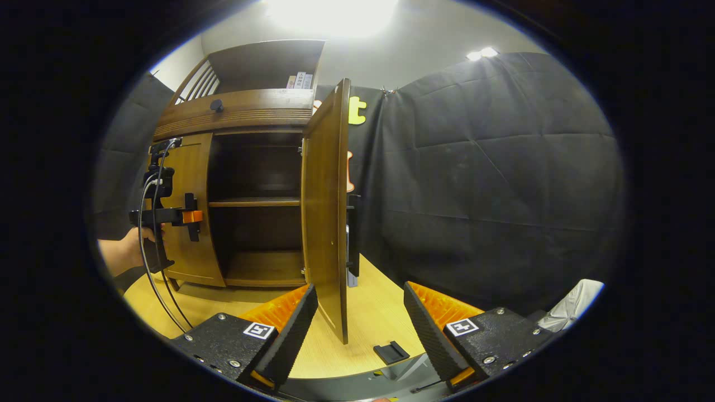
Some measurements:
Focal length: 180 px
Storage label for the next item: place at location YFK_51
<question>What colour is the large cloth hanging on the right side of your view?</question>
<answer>The large hanging cloth is black.</answer>
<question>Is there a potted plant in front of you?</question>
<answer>No, there isn't.</answer>
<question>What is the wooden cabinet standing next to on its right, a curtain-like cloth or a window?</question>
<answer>A curtain-like cloth.</answer>
<question>the depth at the spot at x=368, y=329? In centimeters, please. No need to be exact.</question>
<answer>I'd say 36 cm.</answer>
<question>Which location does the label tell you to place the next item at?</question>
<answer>Location YFK_51</answer>
